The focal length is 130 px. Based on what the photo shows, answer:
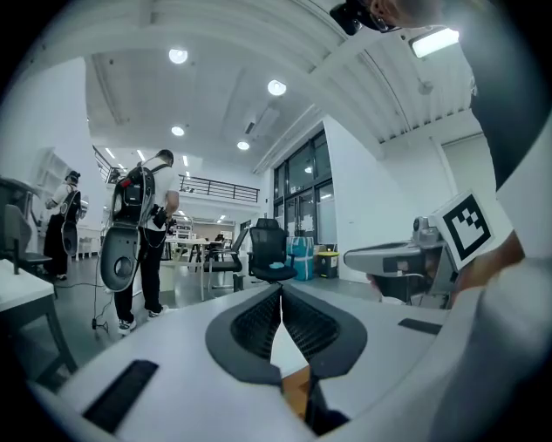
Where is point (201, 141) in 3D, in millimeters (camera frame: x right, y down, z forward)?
(-3384, -3580, 4982)

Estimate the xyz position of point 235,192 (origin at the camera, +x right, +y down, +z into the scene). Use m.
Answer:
(-1.957, -1.376, 6.094)

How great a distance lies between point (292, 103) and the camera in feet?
11.324

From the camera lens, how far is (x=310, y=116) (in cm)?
345.1

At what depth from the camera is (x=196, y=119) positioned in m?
3.917

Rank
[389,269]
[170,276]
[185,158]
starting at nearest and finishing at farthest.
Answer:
1. [389,269]
2. [170,276]
3. [185,158]

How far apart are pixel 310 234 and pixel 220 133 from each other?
5.408 metres

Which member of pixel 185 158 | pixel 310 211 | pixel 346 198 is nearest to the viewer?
pixel 346 198

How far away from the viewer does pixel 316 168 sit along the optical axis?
399.8 centimetres

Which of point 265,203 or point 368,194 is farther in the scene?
point 265,203

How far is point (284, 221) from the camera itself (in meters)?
5.005

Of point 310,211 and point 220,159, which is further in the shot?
point 220,159

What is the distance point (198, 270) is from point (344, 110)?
12.940ft

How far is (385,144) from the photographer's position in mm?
1877

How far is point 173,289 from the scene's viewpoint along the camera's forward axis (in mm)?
1486

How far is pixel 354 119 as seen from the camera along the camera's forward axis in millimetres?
1375

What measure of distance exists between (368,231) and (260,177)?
5.809 m

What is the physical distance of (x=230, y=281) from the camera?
2.311m

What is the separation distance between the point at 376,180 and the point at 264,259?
246.5 cm

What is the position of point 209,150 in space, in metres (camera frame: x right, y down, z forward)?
(-3.065, -3.267, 5.328)

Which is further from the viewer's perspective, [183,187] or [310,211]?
[183,187]

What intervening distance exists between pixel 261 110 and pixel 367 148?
3730mm

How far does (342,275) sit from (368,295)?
3.042 ft
